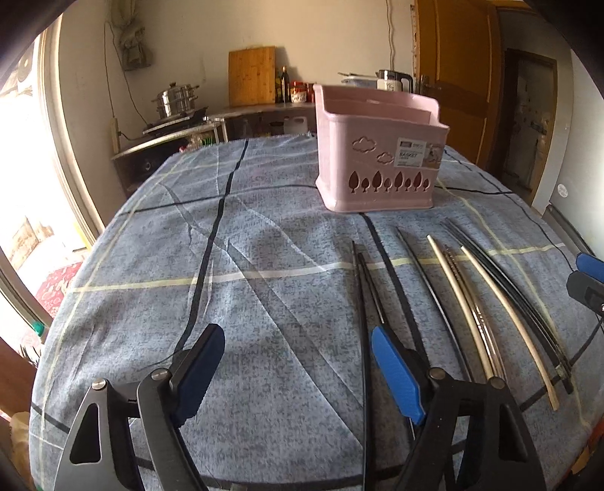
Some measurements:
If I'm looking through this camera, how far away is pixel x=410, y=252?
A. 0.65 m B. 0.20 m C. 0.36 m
B

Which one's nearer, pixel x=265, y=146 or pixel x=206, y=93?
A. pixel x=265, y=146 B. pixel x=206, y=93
A

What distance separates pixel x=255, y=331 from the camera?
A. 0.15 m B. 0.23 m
A

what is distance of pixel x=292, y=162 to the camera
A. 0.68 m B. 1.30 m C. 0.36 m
C

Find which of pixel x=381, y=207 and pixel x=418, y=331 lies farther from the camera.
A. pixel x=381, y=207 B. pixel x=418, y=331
A

